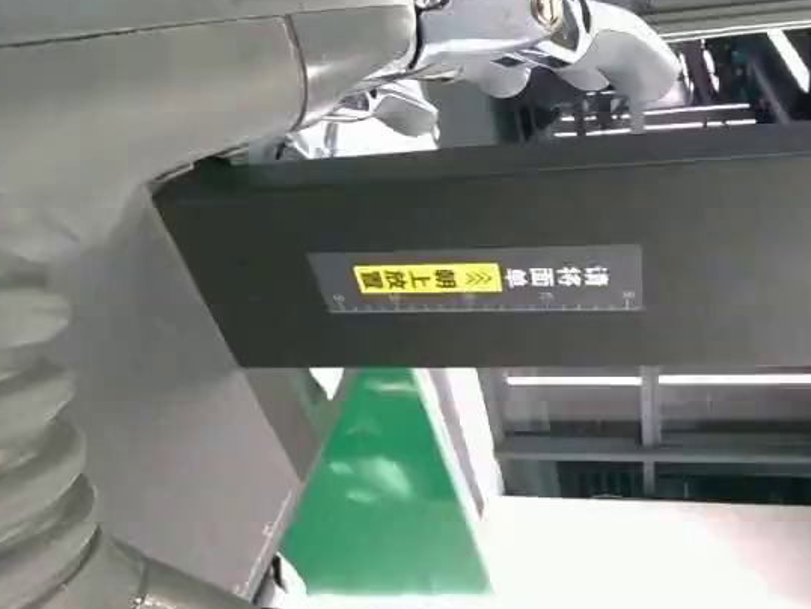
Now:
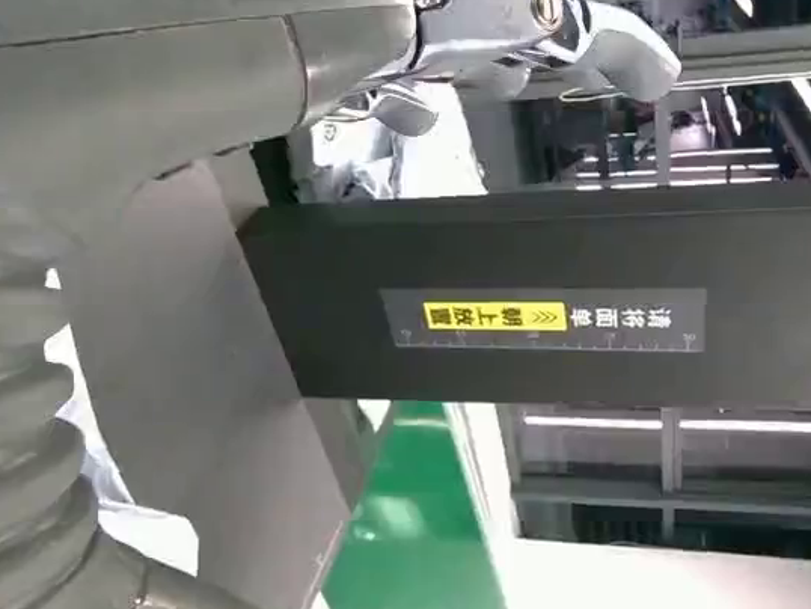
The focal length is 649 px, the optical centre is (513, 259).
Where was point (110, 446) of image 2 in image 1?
hidden
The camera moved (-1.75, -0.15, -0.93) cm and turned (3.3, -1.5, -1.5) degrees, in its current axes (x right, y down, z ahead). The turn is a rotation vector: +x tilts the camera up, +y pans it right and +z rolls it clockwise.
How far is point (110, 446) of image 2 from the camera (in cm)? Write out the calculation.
In image 1: hidden, so can't triangulate
Depth ≈ 19.6 cm
